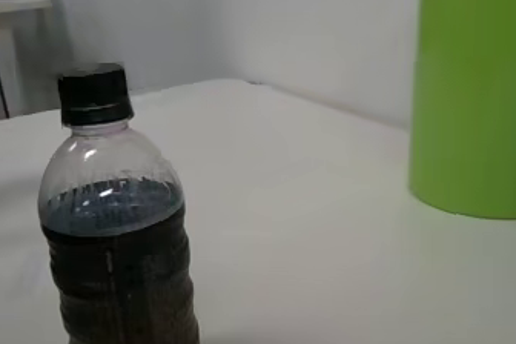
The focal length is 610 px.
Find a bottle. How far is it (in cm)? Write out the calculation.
Location: (123, 260)
Edge pixels: (51, 266), (186, 235)
Size in the image = √((186 - 51)² + (266 - 235)²) = 139 px
Actual size ≈ 6.5 cm
Depth = focal length · actual size / size in the image = 610 · 6.5 / 139 = 28.5 cm
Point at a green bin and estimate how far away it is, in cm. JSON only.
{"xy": [506, 72], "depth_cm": 45.0}
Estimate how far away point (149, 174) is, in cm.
27.0
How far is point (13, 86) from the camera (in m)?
2.622
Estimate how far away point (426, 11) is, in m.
0.488
